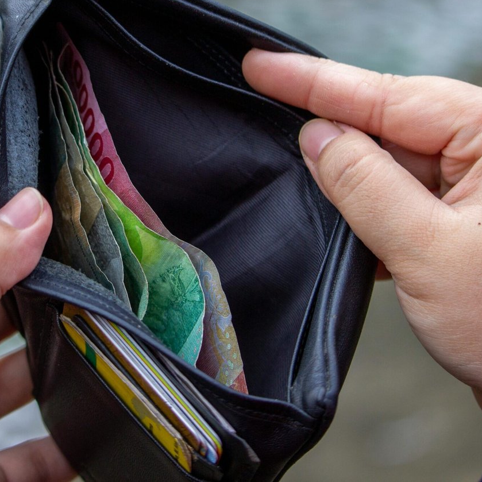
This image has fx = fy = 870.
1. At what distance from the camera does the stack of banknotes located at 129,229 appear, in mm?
Close to 226 millimeters.
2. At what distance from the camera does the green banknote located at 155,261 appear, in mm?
Close to 228 millimeters.
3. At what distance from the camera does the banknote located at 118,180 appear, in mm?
Close to 235 millimeters.
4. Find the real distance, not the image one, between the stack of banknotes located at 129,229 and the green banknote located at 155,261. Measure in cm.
Around 1.1 centimeters.
